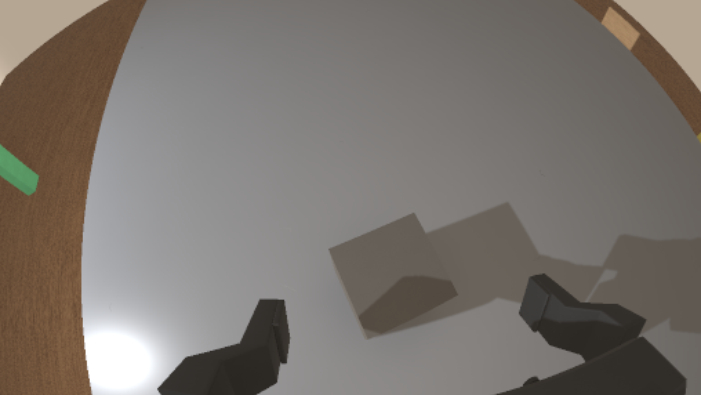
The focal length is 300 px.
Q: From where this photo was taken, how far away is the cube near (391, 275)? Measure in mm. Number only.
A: 146
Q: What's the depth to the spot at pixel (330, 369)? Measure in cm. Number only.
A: 16.8
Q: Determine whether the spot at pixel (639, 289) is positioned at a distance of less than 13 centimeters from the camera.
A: No
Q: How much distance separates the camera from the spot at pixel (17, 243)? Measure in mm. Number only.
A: 1020
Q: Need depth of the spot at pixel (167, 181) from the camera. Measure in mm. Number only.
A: 232
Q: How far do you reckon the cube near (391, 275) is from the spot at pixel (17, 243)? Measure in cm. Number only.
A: 226.0
